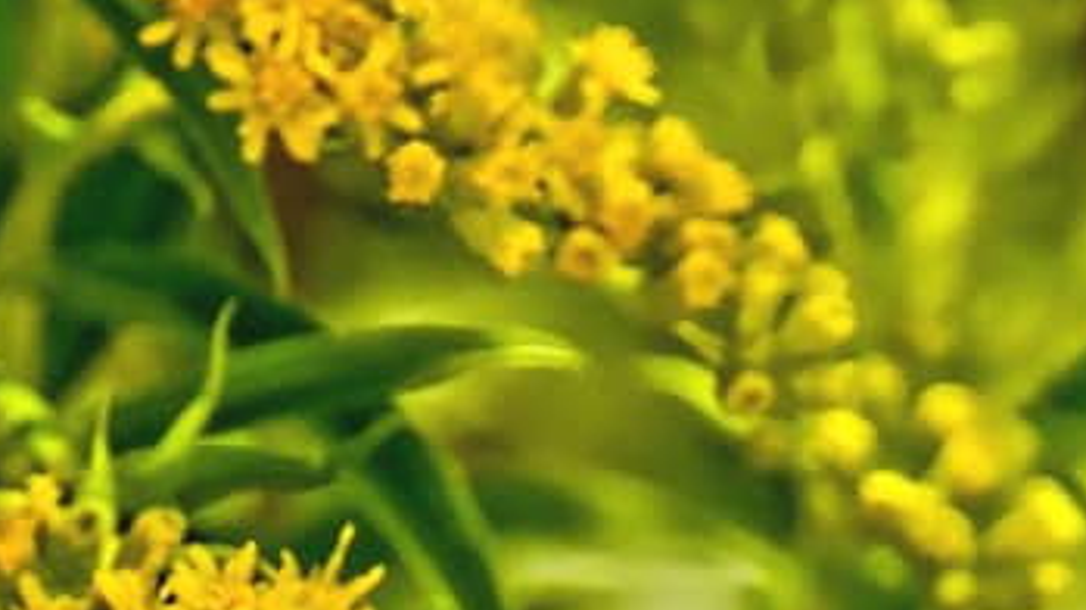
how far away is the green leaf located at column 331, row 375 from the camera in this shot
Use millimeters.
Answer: 178mm.
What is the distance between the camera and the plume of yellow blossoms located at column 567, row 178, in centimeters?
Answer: 18.4cm.
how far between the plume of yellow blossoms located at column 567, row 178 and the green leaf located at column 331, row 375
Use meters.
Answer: 0.014m.
